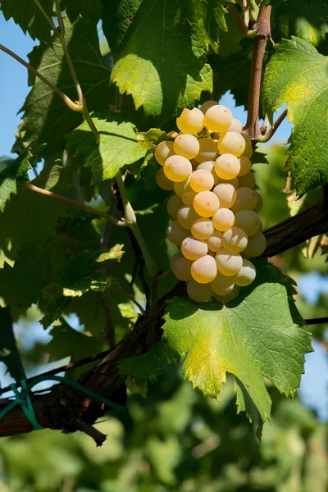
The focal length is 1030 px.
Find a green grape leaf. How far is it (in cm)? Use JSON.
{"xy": [242, 341], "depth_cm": 61.7}
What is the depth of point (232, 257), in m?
0.620
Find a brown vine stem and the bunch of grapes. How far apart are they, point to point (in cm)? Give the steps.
Brown vine stem: at (257, 70), depth ≈ 64.3 cm
Bunch of grapes: at (211, 202), depth ≈ 61.3 cm
Gap across the image ≈ 8.9 cm
Depth gap = 64.3 − 61.3 = 3.0 cm
Total distance = √(gap across the image² + depth gap²) = √(8.9² + 3.0²) = 9.4 cm
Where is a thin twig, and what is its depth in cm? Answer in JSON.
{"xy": [75, 203], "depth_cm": 68.5}
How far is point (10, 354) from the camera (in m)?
0.871
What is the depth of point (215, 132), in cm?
63.0
